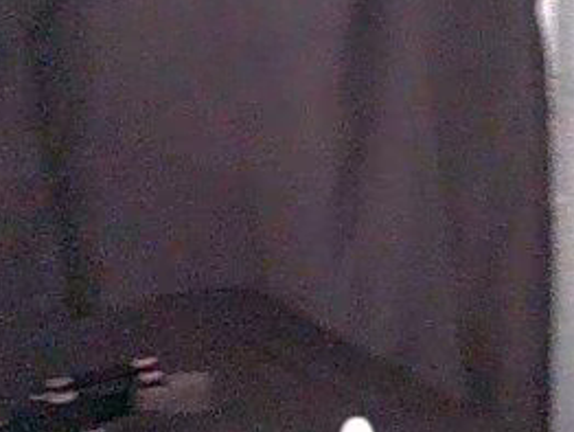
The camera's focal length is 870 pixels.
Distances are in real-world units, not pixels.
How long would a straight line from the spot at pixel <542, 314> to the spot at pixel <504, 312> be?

3.9 cm.

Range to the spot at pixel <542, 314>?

90.5 cm.

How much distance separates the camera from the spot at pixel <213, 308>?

85.4 cm.

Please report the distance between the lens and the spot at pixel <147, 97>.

81.6 cm.

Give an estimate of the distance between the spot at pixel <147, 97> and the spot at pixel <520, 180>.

37.7 cm.

